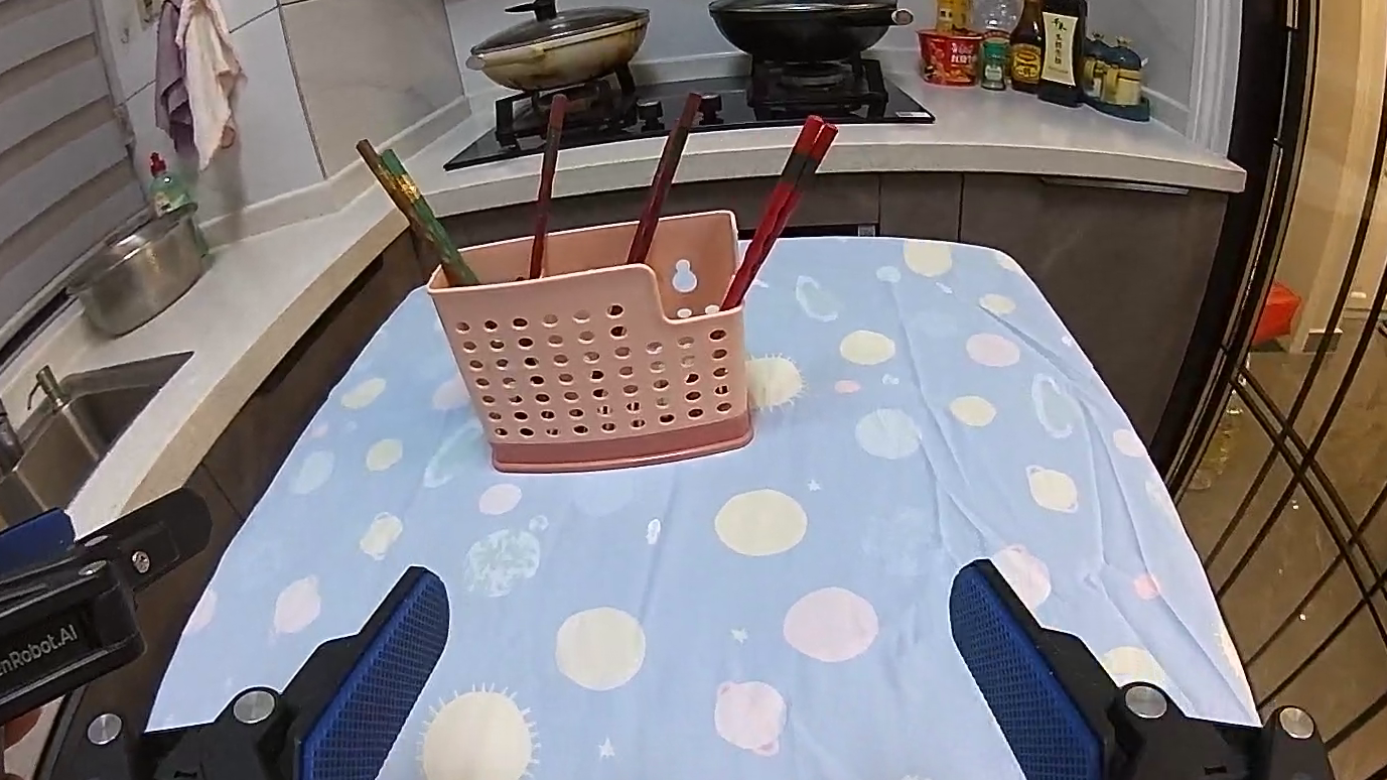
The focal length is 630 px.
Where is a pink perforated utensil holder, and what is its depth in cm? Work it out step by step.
Position in the image: (609, 361)
Endpoints: (459, 366), (741, 329)
Size in pixels = sqrt((741 - 459)**2 + (366 - 329)**2) = 284 px
Real size ~ 17.7 cm
Depth = focal length * real size / size in pixels = 630 * 17.7 / 284 = 39.3 cm
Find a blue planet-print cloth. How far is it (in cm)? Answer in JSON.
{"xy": [699, 774], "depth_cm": 25.0}
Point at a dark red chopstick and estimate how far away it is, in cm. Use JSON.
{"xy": [559, 101], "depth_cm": 34.8}
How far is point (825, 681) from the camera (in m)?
0.281
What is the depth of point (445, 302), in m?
0.339
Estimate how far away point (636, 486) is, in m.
0.401
